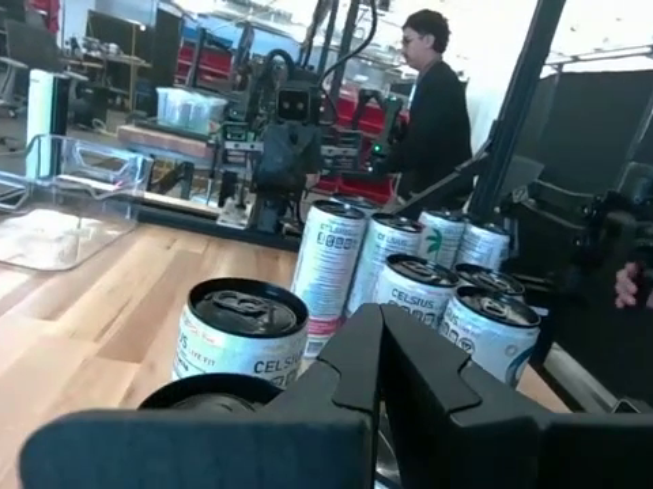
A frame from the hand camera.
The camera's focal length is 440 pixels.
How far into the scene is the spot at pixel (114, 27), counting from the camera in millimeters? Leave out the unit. 4223
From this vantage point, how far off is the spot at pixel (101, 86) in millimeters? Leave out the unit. 4299
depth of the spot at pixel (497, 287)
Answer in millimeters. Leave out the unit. 317
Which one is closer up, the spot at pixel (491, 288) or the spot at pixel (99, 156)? spot at pixel (491, 288)
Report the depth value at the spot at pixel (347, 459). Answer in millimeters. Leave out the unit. 35
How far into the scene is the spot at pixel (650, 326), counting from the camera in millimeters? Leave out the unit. 2262
